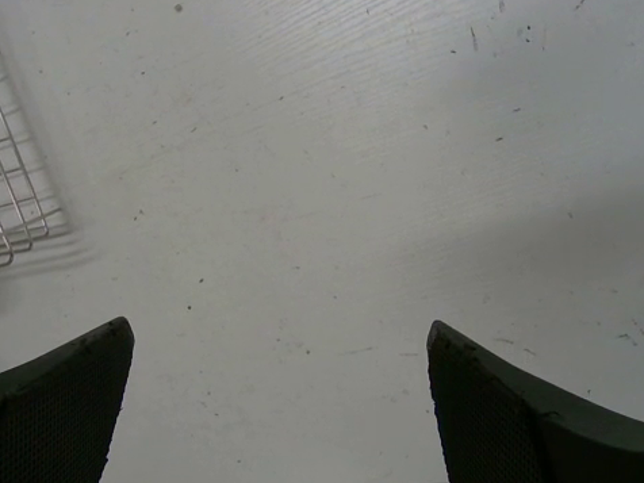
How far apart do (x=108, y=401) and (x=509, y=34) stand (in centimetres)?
33.9

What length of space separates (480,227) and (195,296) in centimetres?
28.1

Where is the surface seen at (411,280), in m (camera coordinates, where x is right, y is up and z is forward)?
(0.074, -0.033, 0.441)

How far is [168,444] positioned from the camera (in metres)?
0.62

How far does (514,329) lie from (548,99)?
17.6 centimetres

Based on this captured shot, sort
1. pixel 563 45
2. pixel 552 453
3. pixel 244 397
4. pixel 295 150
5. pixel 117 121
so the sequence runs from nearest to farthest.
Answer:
1. pixel 552 453
2. pixel 563 45
3. pixel 295 150
4. pixel 117 121
5. pixel 244 397

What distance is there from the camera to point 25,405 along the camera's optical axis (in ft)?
0.29

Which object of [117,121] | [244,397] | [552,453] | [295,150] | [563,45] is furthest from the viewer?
[244,397]

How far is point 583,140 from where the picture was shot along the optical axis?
36.5cm

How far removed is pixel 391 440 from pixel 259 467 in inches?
6.68

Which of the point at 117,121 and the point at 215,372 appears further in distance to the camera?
the point at 215,372

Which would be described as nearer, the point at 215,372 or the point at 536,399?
the point at 536,399

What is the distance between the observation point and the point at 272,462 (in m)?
0.57

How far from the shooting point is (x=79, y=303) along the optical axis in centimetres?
58.6

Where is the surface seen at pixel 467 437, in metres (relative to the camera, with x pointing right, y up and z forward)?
(0.031, -0.042, 0.111)

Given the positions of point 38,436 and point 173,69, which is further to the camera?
point 173,69

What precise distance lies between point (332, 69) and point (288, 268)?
17.3 centimetres

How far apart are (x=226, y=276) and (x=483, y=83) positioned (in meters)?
0.28

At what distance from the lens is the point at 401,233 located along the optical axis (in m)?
0.43

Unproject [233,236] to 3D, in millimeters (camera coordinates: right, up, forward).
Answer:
(-81, 4, 484)

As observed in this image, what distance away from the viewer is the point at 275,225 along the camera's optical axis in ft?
1.53

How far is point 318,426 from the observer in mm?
530

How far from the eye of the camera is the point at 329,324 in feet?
1.58
